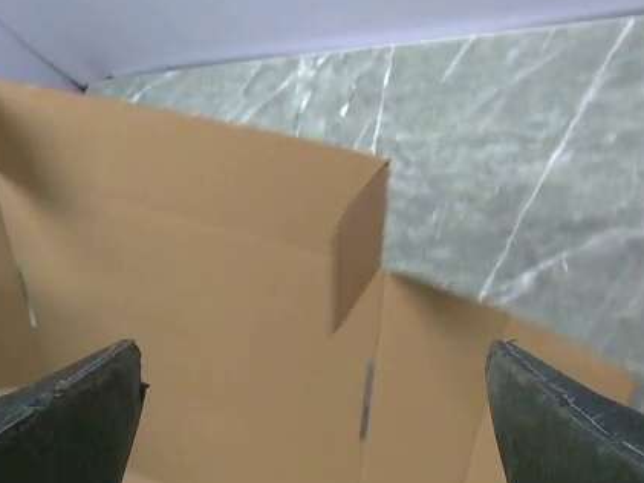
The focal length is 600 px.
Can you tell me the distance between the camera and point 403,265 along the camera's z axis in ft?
1.738

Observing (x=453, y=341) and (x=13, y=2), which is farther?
(x=13, y=2)

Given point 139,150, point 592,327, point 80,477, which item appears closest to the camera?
point 80,477

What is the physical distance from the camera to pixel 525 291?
0.467 meters

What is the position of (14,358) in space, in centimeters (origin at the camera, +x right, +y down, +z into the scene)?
(-23.3, 8.9, 45.2)

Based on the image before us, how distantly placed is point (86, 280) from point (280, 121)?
370 millimetres

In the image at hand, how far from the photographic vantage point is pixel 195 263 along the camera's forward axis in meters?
0.343

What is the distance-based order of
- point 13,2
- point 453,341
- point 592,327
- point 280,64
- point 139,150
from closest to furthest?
point 453,341, point 139,150, point 592,327, point 280,64, point 13,2

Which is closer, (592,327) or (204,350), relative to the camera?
(204,350)

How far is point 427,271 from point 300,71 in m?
0.340

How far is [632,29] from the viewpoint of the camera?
54.5 cm

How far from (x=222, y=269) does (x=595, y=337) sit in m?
0.273

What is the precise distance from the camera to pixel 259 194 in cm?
30.1

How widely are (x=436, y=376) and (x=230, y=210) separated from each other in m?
0.137

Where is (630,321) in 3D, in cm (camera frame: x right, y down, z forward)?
(22.0, 5.7, 41.9)

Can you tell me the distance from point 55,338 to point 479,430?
311mm

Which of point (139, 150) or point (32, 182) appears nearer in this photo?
point (139, 150)

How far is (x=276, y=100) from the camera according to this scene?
73.2 centimetres

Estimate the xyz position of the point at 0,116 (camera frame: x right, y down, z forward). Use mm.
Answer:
(-182, -70, 347)

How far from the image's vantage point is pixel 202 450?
42.8 centimetres

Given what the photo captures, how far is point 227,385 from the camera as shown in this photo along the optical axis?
0.380m

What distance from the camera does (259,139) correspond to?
28.5 centimetres

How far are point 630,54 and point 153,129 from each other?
43.5 centimetres
